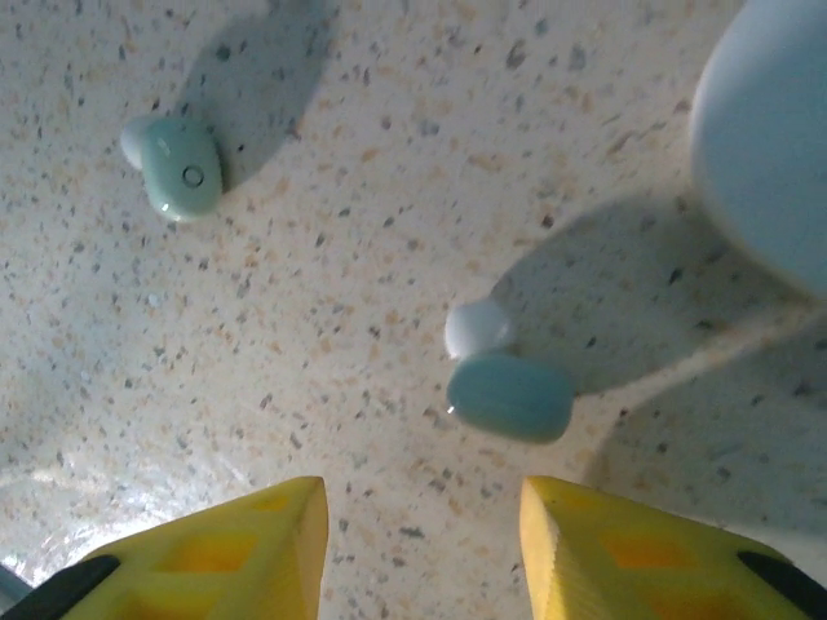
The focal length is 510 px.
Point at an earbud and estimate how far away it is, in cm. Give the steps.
Pixel: (173, 149)
Opposite edges: (152, 117), (205, 213)
Size in the image = sqrt((205 - 152)^2 + (213 - 117)^2) = 110 px
Real size ≈ 2.2 cm
Depth = focal length * real size / size in the image = 510 * 2.2 / 110 = 10.2 cm
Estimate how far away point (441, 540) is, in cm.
10.7
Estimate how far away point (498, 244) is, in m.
0.090
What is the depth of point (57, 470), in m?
0.163
